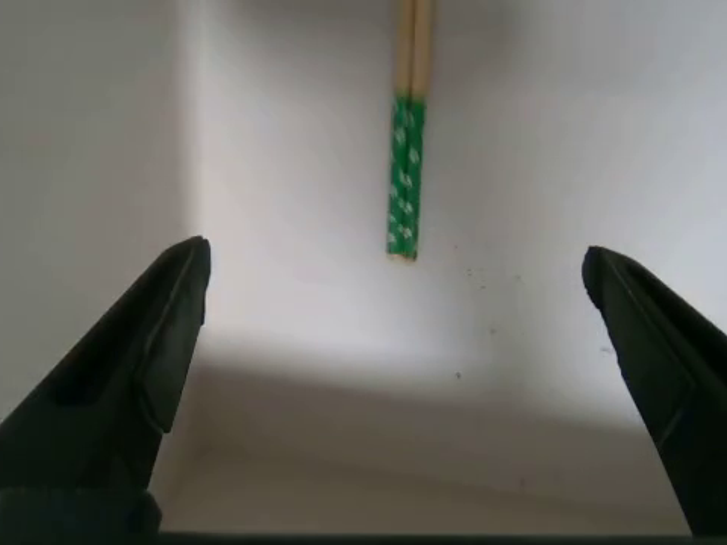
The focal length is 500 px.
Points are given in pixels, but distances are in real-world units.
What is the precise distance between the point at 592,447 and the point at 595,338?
65 millimetres

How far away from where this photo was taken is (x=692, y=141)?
0.22m

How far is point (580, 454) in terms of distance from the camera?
0.27m

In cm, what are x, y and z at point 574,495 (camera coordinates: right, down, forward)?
(11.9, 12.6, 27.8)

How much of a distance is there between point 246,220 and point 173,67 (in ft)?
0.25

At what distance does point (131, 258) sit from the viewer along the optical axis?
0.19 meters

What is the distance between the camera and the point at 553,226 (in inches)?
9.17

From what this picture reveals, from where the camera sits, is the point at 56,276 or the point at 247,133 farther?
the point at 247,133

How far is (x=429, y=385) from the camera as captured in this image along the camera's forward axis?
0.877ft

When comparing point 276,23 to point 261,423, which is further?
point 261,423

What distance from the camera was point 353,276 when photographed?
25.3 cm

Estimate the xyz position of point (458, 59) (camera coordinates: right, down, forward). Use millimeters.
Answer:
(41, -93, 216)

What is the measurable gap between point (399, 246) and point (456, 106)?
0.226 ft

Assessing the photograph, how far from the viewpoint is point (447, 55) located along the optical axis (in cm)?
21.6

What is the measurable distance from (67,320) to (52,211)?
37 millimetres

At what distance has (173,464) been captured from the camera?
10.04 inches

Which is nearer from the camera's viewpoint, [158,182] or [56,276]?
[56,276]

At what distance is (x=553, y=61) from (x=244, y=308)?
19.1 centimetres

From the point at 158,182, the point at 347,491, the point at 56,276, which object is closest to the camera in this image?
the point at 56,276

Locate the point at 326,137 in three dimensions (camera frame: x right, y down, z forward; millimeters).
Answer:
(-17, -64, 232)

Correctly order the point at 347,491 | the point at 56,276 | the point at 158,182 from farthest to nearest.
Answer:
the point at 347,491 > the point at 158,182 > the point at 56,276

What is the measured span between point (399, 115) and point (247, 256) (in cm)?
10.4

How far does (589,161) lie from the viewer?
0.22 meters
